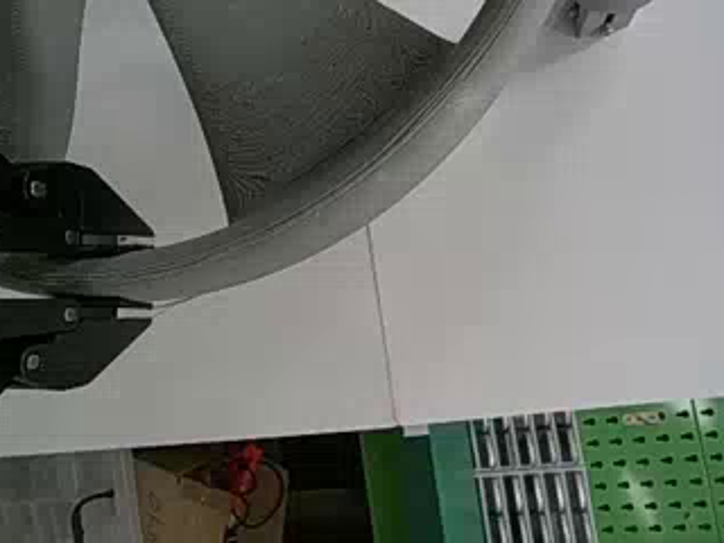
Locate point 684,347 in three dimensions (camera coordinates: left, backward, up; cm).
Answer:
(-22.4, -34.3, -5.3)

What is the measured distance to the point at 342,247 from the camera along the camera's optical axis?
0.403m

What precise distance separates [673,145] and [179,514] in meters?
0.805

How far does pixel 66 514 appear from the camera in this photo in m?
0.781

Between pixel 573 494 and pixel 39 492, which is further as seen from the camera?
pixel 573 494

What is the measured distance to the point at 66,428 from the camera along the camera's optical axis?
447mm

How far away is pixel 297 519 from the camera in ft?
4.106

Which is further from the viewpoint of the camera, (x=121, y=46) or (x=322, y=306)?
(x=121, y=46)

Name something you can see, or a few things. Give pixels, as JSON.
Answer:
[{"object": "wheel", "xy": [317, 220]}]

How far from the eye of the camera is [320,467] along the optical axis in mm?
1273

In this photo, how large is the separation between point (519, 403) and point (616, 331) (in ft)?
0.284

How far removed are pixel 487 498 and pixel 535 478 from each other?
0.110 m

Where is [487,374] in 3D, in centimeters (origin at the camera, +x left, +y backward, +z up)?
(-9.4, -37.1, -7.8)

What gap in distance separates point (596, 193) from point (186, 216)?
0.338 meters

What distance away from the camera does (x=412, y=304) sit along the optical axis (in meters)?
0.387

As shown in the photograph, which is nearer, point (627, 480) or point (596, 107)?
point (596, 107)

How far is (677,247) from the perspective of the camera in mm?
347

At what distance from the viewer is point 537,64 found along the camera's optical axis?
0.378 meters
